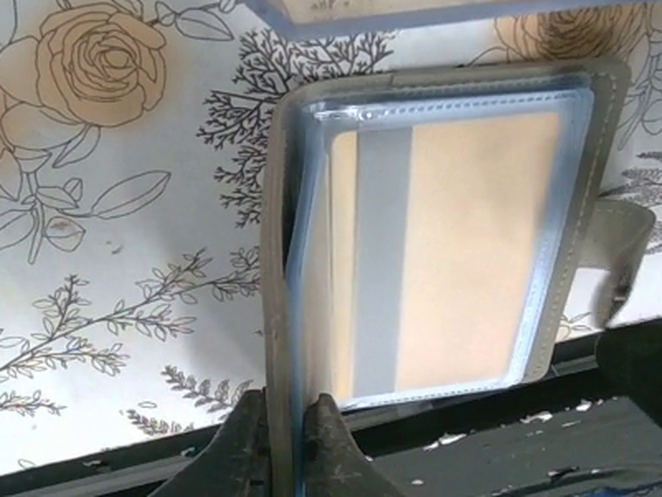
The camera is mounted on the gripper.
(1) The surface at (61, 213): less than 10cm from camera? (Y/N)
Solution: N
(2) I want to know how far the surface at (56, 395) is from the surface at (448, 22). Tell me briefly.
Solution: Straight line: 14.1cm.
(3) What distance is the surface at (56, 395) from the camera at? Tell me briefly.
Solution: About 19.4cm.
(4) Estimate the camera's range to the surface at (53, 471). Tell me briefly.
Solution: The camera is 21.1cm from the surface at (53, 471).
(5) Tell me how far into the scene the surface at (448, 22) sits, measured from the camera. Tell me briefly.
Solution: About 16.2cm from the camera.
